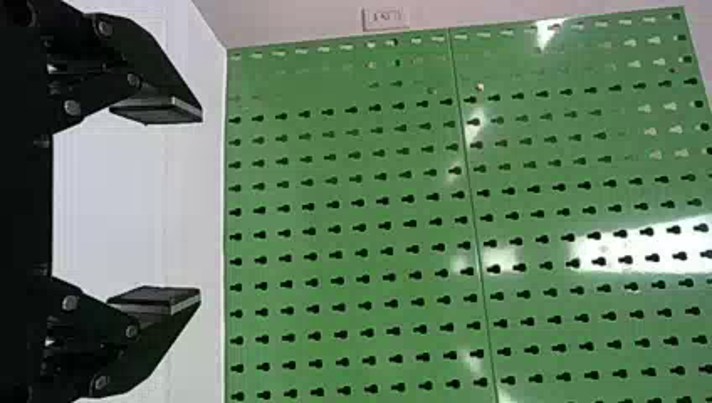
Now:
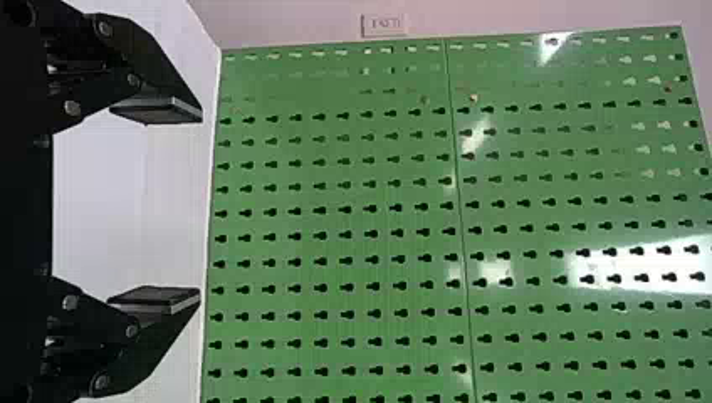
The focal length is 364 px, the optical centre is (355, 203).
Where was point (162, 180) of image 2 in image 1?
[179, 181]
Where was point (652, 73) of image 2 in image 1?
[657, 54]
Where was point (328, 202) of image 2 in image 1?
[341, 196]
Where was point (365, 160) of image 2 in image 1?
[375, 153]
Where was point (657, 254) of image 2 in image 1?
[667, 234]
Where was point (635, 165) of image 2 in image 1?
[643, 147]
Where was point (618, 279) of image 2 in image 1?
[630, 260]
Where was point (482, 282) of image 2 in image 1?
[496, 269]
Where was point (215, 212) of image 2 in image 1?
[229, 211]
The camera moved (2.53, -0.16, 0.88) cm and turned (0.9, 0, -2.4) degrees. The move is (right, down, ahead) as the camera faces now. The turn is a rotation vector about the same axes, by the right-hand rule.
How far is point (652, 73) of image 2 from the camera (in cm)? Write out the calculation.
Match in image 1: (657, 54)
Lens distortion: small
Corrected for the turn = (657, 54) rotated by (-0.9, 0, 2.4) degrees = (661, 73)
Parallax in x = 661 − 652 = 9 px, too small to triangulate
Depth by eye ≈ 74.2 cm
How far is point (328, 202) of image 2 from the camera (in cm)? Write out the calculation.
Match in image 1: (341, 196)
Lens distortion: small
Corrected for the turn = (341, 196) rotated by (-0.9, 0, 2.4) degrees = (341, 201)
Parallax in x = 341 − 328 = 13 px
Pixels from centre = 341 − 355 = -14 px
Depth = (focal length × move right − pixels from centre × move ahead) ÷ parallax = (364 × 2.53 − (-14) × 0.88) ÷ 13 = (920.92 − (-12.32)) ÷ 13 = 933.24 ÷ 13 = 71.8 cm
